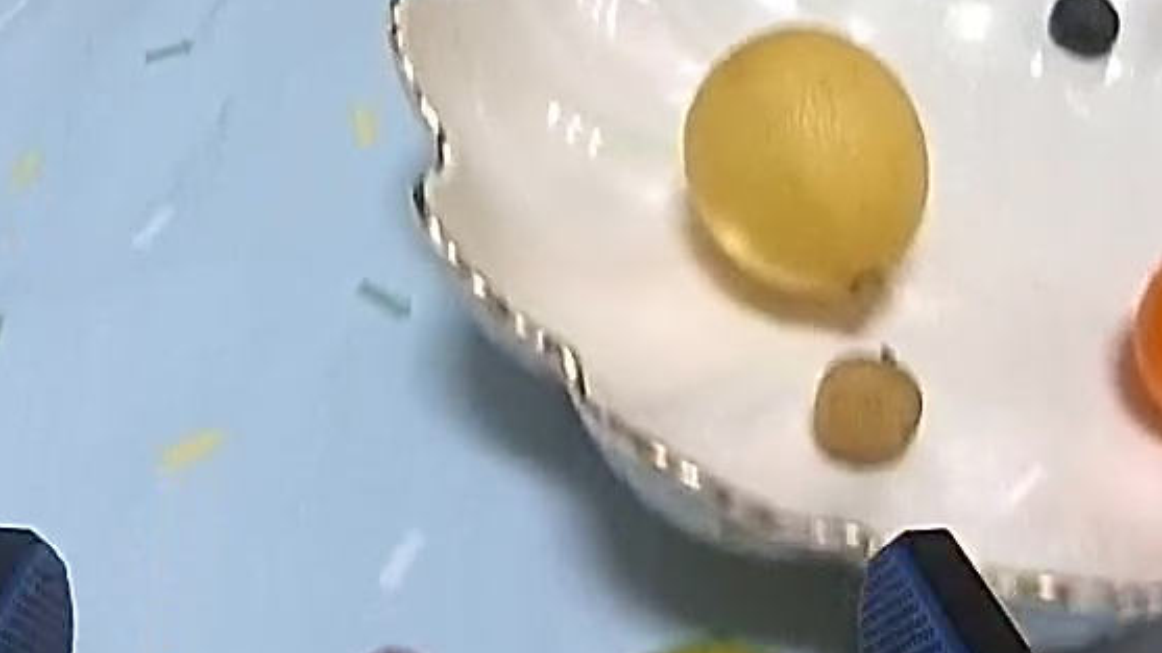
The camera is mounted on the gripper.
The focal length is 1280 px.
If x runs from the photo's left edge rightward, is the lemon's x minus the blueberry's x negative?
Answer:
yes
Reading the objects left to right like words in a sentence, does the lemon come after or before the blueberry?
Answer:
before
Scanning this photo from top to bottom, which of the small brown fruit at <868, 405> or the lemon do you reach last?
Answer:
the small brown fruit
